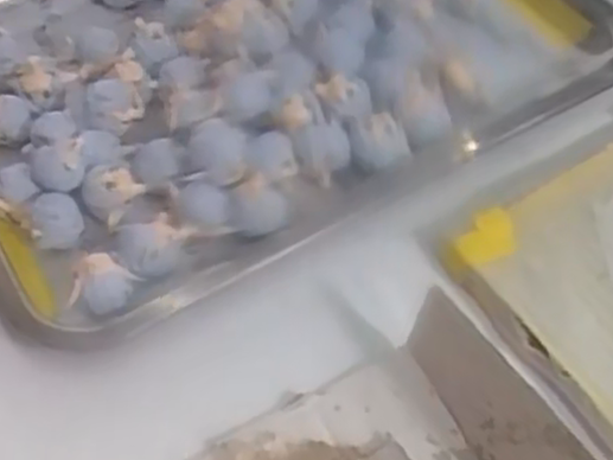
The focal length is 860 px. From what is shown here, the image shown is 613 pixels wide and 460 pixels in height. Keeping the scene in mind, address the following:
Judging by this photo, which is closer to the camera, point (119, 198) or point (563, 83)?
point (119, 198)

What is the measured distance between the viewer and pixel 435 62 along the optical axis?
1.550ft

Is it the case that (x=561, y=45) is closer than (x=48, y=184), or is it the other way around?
(x=48, y=184)

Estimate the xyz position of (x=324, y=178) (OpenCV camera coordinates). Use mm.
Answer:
(7, -24, 431)

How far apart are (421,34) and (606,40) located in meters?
0.096

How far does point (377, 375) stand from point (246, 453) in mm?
66

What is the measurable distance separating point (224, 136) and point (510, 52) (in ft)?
0.577

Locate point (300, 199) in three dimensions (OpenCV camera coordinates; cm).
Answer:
(-0.5, -1.4, 42.8)

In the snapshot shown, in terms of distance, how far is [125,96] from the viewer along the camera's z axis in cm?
44.7

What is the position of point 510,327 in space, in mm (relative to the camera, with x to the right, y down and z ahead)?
(85, 43, 378)

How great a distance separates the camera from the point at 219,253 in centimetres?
41.3

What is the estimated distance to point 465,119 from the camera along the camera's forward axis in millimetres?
448

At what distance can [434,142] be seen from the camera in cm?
44.2

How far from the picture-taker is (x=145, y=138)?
1.432ft

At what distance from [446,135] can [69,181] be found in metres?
0.187

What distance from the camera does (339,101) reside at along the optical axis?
444mm

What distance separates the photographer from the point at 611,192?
17.14 inches

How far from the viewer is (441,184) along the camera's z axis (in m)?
0.434

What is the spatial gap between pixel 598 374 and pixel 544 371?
0.030 metres

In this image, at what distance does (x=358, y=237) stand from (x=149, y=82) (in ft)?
0.460
